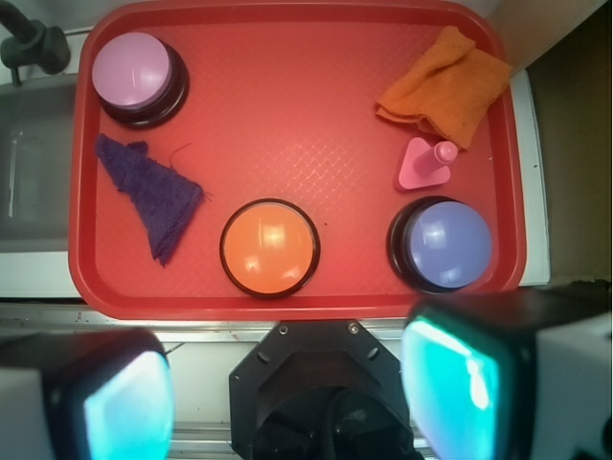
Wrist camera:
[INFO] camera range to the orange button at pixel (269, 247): 24.3 centimeters
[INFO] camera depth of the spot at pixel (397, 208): 28.0 centimeters
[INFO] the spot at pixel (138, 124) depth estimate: 26.9 centimeters
